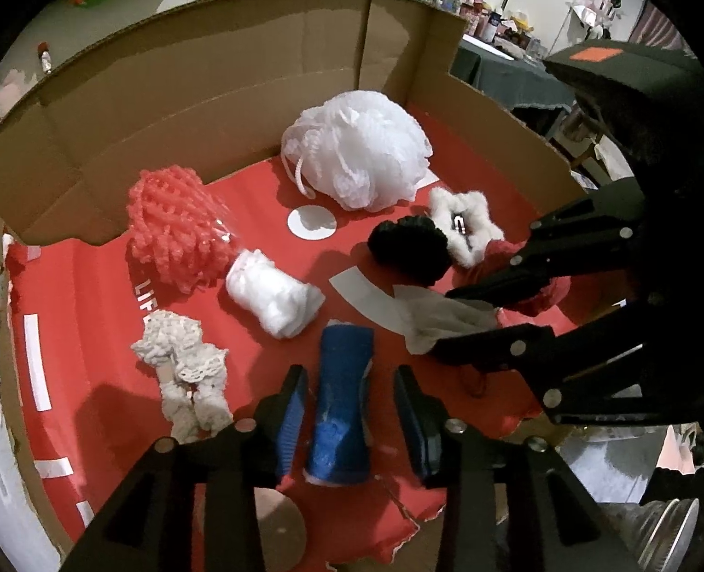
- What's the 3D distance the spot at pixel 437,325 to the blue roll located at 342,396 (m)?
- Roughly 0.064 m.
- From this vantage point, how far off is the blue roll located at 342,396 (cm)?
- Roughly 11.4 cm.
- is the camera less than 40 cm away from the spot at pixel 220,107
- Yes.
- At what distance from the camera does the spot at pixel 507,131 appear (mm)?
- Roughly 173 mm.
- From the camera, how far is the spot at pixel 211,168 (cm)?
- Roughly 17.7 cm.
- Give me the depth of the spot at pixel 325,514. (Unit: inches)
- Roughly 4.0 in.
